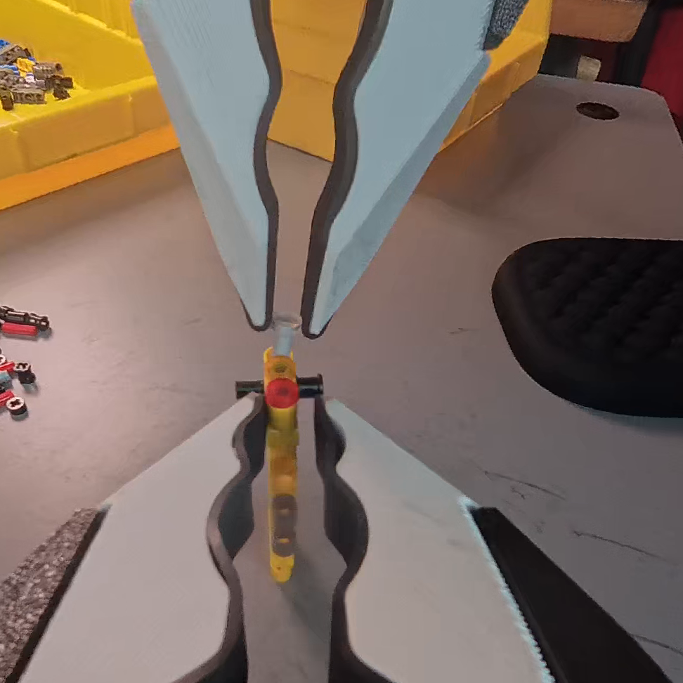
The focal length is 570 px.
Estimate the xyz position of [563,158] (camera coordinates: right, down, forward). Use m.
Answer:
(0.165, -0.130, 0.484)

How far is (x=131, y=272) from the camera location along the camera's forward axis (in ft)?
1.051

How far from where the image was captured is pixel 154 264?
0.328 meters

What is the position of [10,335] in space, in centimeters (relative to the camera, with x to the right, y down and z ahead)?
(-16.3, -0.1, 27.2)

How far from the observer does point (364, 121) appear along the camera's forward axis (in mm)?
118

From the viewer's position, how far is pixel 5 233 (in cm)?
33.7

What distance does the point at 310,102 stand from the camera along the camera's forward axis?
42.3 centimetres

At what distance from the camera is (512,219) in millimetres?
405

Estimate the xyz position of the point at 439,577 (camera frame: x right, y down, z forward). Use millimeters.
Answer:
(14, 35, 79)

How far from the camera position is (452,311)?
0.322 m

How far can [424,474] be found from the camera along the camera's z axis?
4.07 inches

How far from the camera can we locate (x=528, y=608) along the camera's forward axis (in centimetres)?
7.4
